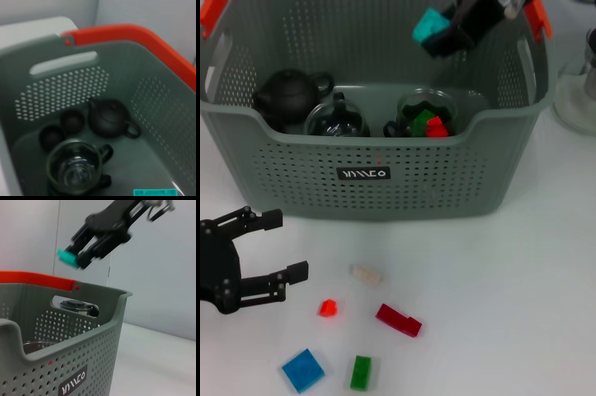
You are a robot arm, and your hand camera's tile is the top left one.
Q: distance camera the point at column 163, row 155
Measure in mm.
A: 449mm
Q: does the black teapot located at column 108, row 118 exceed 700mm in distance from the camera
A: No
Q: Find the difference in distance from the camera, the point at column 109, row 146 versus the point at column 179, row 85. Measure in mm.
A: 71mm
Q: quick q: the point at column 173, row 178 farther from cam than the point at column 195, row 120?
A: Yes
